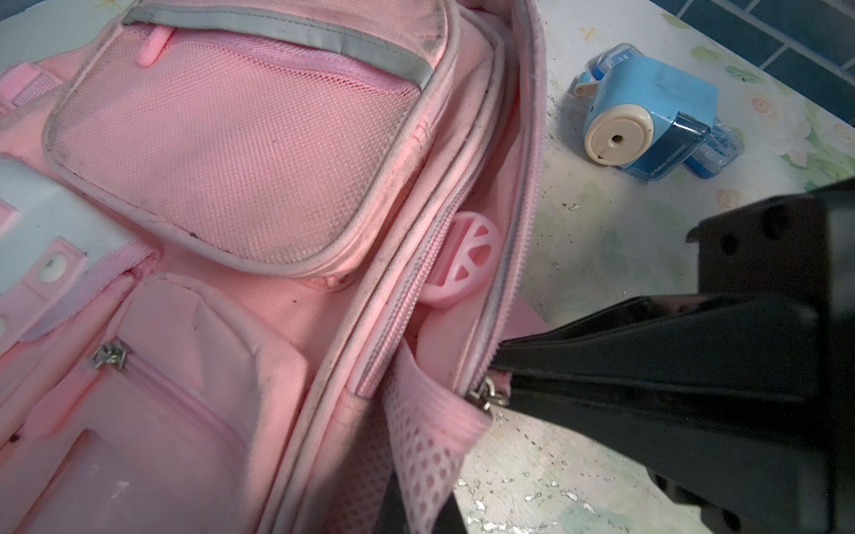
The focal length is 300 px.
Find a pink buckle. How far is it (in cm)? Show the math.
Pixel: (467, 258)
Opposite edges: (439, 253), (490, 275)
Size in the image = √((490 − 439)² + (275 − 253)²) = 56 px
True size ≈ 1.8 cm
Depth = focal length × true size / size in the image = 300 × 1.8 / 56 = 9.6 cm
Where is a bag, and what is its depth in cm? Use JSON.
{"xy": [268, 167], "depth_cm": 12.3}
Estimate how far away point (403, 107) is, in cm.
11.8
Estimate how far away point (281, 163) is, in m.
0.122
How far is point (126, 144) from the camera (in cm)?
14.9
